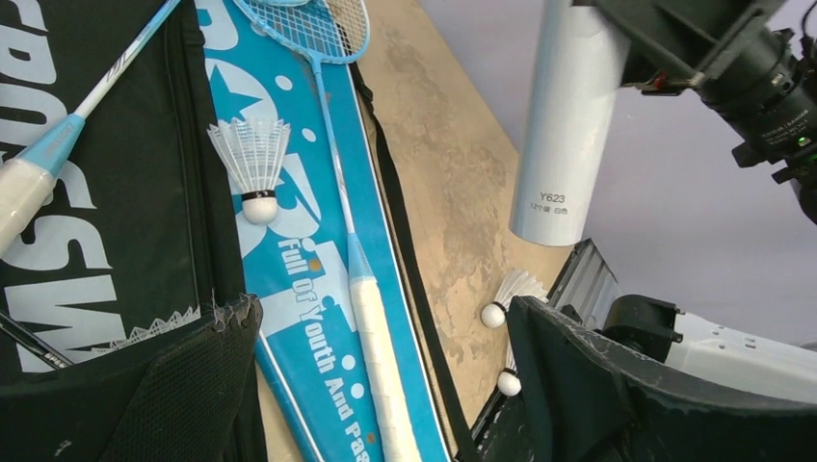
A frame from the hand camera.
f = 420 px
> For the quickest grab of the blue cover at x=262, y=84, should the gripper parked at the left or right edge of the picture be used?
left
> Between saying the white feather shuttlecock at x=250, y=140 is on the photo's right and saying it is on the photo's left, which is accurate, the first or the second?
the second
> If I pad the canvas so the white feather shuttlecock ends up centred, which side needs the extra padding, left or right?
left
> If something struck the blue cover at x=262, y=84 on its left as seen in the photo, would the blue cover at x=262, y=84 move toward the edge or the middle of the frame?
the middle
